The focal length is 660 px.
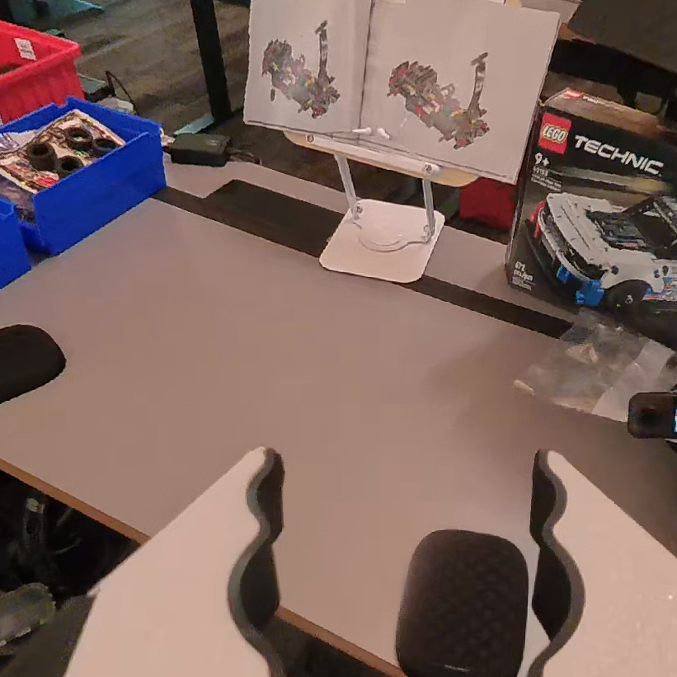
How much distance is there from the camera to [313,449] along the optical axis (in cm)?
82.3

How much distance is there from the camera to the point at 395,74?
1029 mm

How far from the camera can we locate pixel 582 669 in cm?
7.0

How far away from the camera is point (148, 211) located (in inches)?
50.54

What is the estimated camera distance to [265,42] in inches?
44.21

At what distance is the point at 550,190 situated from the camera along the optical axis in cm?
96.9

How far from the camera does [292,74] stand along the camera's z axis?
109.4 cm

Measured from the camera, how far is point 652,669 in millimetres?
70

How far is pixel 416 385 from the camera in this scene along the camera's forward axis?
90.6cm
